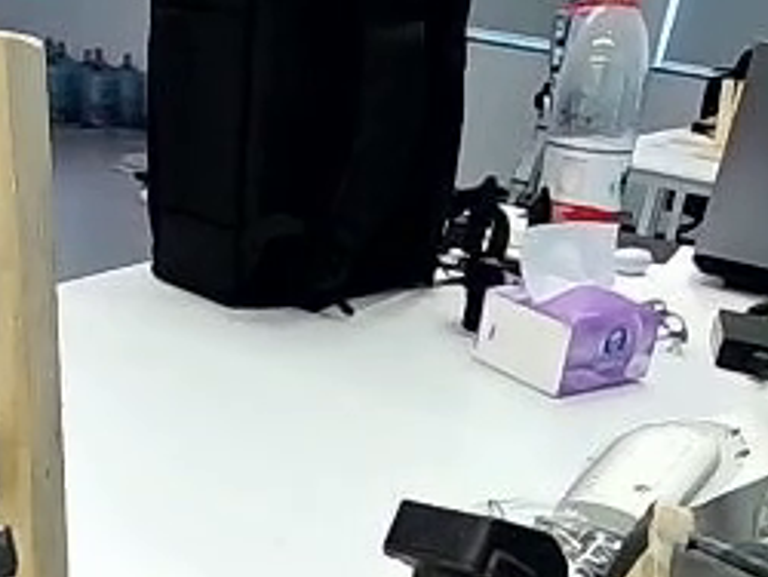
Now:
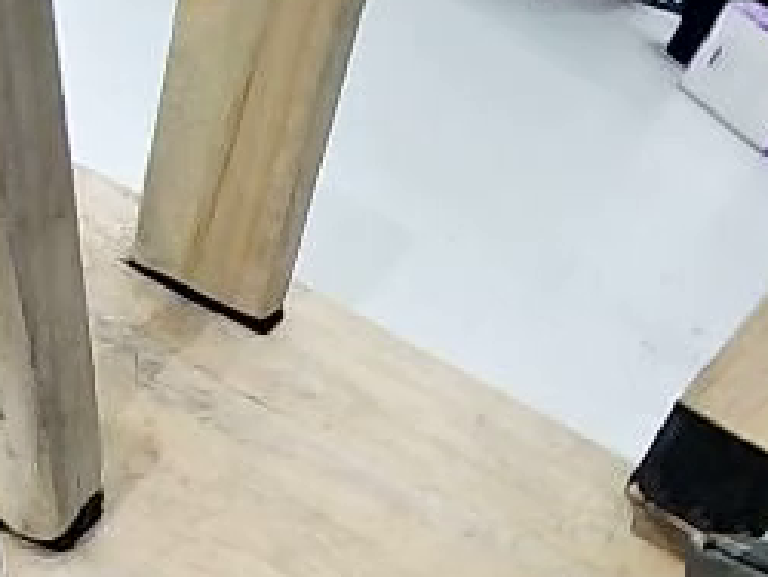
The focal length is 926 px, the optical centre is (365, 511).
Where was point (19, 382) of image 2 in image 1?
out of view
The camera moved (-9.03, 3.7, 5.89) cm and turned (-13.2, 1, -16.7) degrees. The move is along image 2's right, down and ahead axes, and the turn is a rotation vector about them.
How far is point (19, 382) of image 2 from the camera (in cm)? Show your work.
Match in image 1: out of view, so can't triangulate
Depth ≈ 12.7 cm
